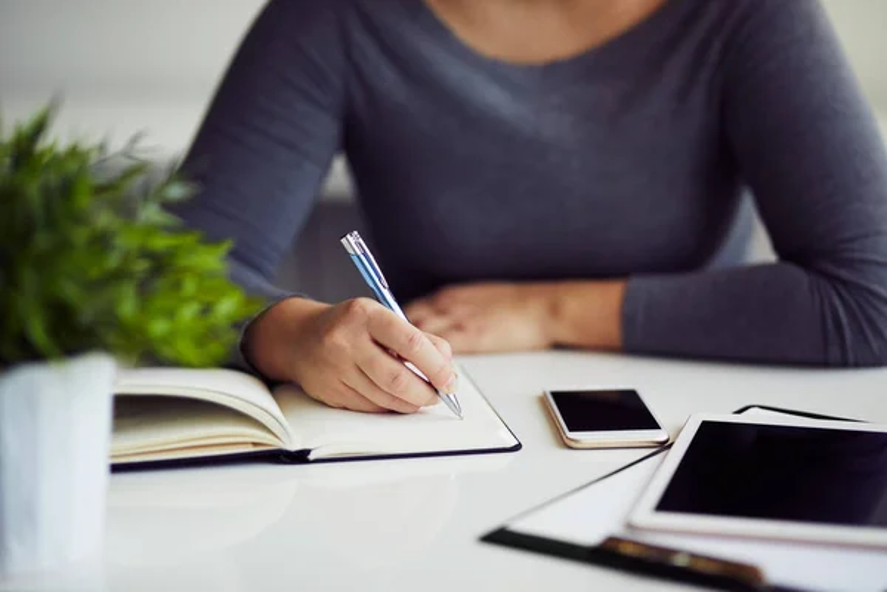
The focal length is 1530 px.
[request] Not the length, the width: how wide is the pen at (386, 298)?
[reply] roughly 1.0 cm
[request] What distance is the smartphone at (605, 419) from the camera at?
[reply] roughly 97.1 cm
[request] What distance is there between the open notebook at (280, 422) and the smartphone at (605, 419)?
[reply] roughly 21.1 cm
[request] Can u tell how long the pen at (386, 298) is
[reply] roughly 13.5 cm
